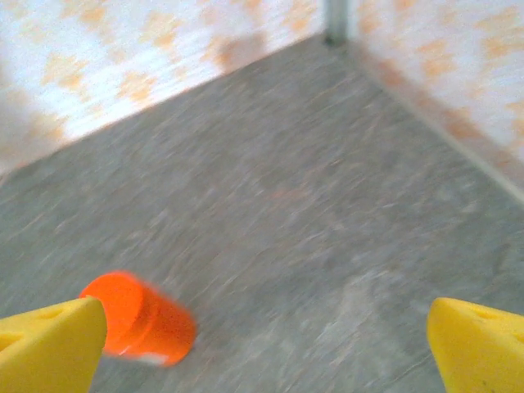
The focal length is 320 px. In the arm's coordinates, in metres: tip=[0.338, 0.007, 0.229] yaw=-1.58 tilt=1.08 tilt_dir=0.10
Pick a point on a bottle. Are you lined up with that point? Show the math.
Bottle: pixel (141, 320)
Spot straight below the gripper: (319, 382)
Error right in the picture ~ -0.111 m
Error up in the picture ~ 0.031 m
Picture right, in the arm's axes = (cos(yaw), sin(yaw)) = (cos(-1.58), sin(-1.58)) = (-0.009, -1.000)
Picture up, in the arm's axes = (-sin(yaw), cos(yaw)) = (1.000, -0.009)
Move = error right * picture right + error up * picture up = -0.111 * (-0.009, -1.000) + 0.031 * (1.000, -0.009) = (0.032, 0.111) m
New position = tip + move = (0.338, 0.007) + (0.032, 0.111) = (0.370, 0.118) m
Length of the move = sqrt(0.032**2 + 0.111**2) = 0.116 m
Lined up (within 0.02 m)? 0.116 >= 0.02, so no
